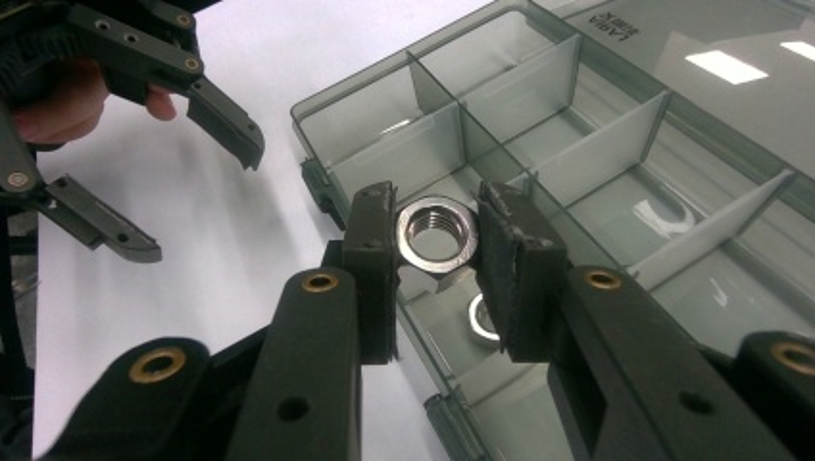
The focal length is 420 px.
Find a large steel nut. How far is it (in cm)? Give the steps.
Pixel: (437, 214)
Endpoints: (437, 196), (437, 291)
Size in the image = 291 - 196 = 95 px
Real size ~ 2.3 cm
Distance from the camera = focal length * real size / size in the image = 420 * 2.3 / 95 = 10.2 cm
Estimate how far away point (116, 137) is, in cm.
29.2
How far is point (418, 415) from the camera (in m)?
0.154
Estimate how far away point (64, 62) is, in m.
0.185
